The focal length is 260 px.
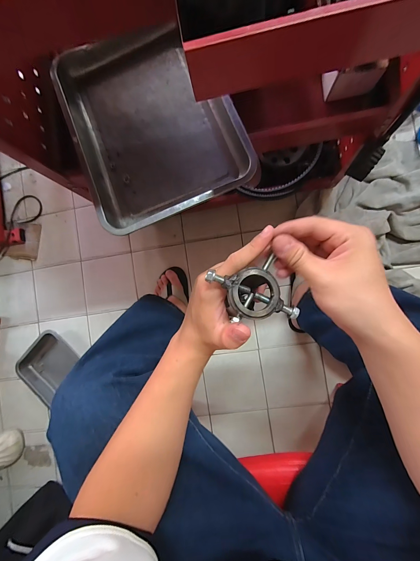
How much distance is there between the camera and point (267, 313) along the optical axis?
0.787ft

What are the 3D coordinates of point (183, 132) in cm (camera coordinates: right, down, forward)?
(-5.0, -28.2, 49.0)

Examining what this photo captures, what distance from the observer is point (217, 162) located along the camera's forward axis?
1.574ft

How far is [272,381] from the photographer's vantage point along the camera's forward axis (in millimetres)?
848

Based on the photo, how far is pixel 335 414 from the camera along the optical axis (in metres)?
0.439

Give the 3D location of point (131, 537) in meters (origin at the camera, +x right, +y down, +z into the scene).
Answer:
(-0.077, 0.252, 0.252)

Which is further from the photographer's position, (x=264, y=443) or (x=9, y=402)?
(x=9, y=402)

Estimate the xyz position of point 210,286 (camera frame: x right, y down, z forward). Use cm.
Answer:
(0.0, 0.6, 26.1)

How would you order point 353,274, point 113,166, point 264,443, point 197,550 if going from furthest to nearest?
point 264,443, point 113,166, point 197,550, point 353,274

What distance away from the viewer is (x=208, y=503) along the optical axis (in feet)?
1.188

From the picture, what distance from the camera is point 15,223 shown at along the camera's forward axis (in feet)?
3.116

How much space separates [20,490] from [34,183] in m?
1.102

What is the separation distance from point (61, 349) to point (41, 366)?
0.273ft

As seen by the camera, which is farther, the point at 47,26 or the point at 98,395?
the point at 47,26

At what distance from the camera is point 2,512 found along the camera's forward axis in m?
0.902

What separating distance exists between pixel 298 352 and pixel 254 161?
2.082ft

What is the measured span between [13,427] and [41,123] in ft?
3.347

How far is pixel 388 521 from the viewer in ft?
1.035

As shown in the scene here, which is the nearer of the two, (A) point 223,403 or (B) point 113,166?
(B) point 113,166

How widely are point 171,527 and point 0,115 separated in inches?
25.43

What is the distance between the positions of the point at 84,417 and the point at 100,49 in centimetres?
64.9

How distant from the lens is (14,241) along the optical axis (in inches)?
36.59

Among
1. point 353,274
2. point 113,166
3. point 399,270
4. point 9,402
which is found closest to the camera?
point 353,274
